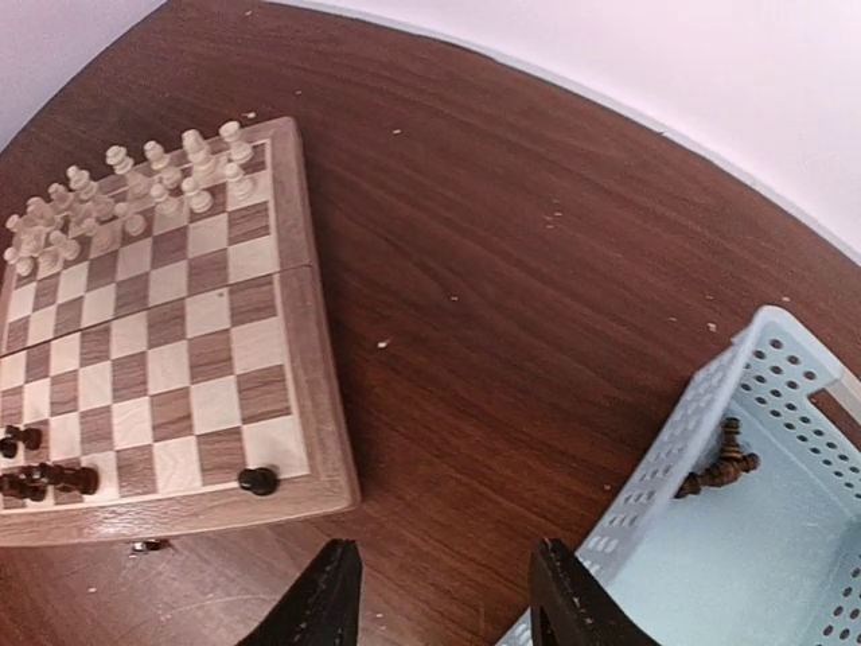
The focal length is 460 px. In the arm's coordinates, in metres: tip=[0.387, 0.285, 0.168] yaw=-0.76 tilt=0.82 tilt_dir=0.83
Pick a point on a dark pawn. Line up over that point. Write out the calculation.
Dark pawn: pixel (258, 481)
Where the gripper would land: (451, 529)
Gap right in the image ≈ -0.095 m
Gap up in the image ≈ 0.023 m
Image right, in the arm's axes = (cos(yaw), sin(yaw)) = (cos(-0.76), sin(-0.76)) = (0.725, -0.689)
Image up, in the arm's axes = (-sin(yaw), cos(yaw)) = (0.689, 0.725)
Move = gap right × image right + gap up × image up = -0.095 × (0.725, -0.689) + 0.023 × (0.689, 0.725) = (-0.053, 0.082) m
Target = tip + move = (0.387, 0.285) + (-0.053, 0.082) = (0.334, 0.367) m
Distance to move = √((-0.053)² + 0.082²) = 0.098 m
Lined up to begin with (within 0.02 m)? 0.098 ≥ 0.02, so no
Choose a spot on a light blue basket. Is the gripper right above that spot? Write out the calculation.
Light blue basket: pixel (745, 564)
Where the gripper would land: (451, 529)
Gap right in the image ≈ 0.187 m
Gap up in the image ≈ -0.047 m
Image right, in the arm's axes = (cos(yaw), sin(yaw)) = (cos(-0.76), sin(-0.76)) = (0.725, -0.689)
Image up, in the arm's axes = (-sin(yaw), cos(yaw)) = (0.689, 0.725)
Move = gap right × image right + gap up × image up = 0.187 × (0.725, -0.689) + (-0.047) × (0.689, 0.725) = (0.103, -0.163) m
Target = tip + move = (0.387, 0.285) + (0.103, -0.163) = (0.490, 0.122) m
Distance to move = √(0.103² + (-0.163)²) = 0.193 m
Lined up (within 0.02 m)? 0.193 ≥ 0.02, so no
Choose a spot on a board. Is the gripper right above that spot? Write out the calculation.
Board: pixel (166, 360)
Where the gripper would land: (451, 529)
Gap right in the image ≈ -0.170 m
Gap up in the image ≈ 0.091 m
Image right, in the arm's axes = (cos(yaw), sin(yaw)) = (cos(-0.76), sin(-0.76)) = (0.725, -0.689)
Image up, in the arm's axes = (-sin(yaw), cos(yaw)) = (0.689, 0.725)
Move = gap right × image right + gap up × image up = -0.170 × (0.725, -0.689) + 0.091 × (0.689, 0.725) = (-0.061, 0.183) m
Target = tip + move = (0.387, 0.285) + (-0.061, 0.183) = (0.326, 0.468) m
Distance to move = √((-0.061)² + 0.183²) = 0.193 m
Lined up (within 0.02 m)? 0.193 ≥ 0.02, so no
